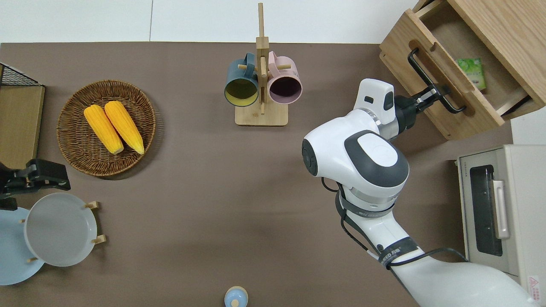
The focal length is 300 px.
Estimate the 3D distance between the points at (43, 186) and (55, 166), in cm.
3.6
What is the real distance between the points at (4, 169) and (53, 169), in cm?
5.9
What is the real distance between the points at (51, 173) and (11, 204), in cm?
13.2
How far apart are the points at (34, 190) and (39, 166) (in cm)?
5.1
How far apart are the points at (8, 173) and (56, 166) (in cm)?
6.1
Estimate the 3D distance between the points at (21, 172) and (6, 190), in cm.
3.3
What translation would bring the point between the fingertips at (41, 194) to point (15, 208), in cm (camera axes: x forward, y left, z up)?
-1.0, 3.6, -2.3
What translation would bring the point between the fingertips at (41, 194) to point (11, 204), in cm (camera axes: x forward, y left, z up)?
-1.6, 3.8, -1.4
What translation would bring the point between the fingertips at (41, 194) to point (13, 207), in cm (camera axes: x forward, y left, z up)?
-1.3, 3.7, -1.9
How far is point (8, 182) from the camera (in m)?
0.42
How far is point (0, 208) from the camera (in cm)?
48.2
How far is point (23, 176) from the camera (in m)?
0.43
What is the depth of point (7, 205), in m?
0.49
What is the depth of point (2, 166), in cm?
40.7
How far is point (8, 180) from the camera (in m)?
0.41
